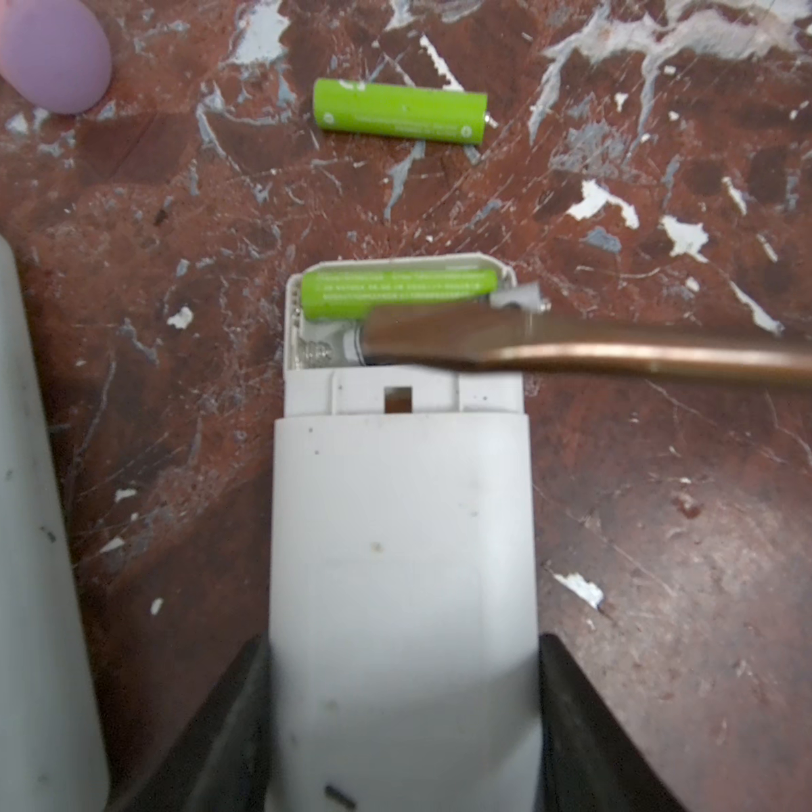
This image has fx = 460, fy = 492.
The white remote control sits 1.0 in from the gripper's fingertips.
